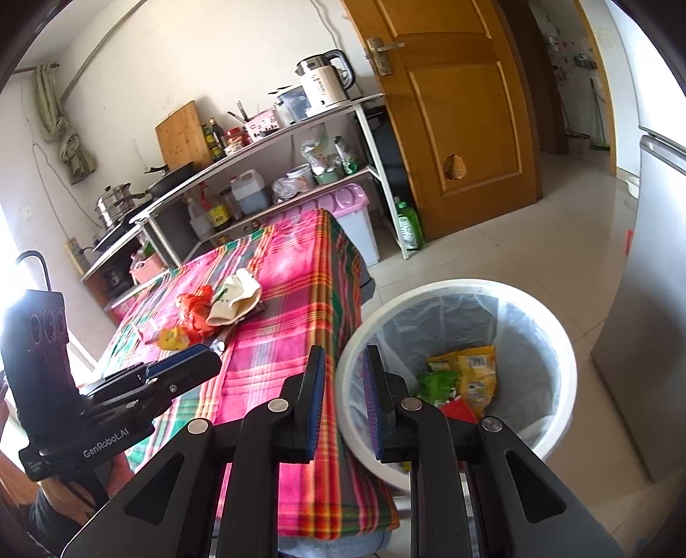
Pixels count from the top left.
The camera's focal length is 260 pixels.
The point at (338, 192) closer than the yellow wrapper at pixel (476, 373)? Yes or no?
no
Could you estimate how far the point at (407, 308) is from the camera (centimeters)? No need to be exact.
32
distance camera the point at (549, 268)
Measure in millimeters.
813
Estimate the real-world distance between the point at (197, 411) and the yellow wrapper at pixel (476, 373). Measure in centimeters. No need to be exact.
35
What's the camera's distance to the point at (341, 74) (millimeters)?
746
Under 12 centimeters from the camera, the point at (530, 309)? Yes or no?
no
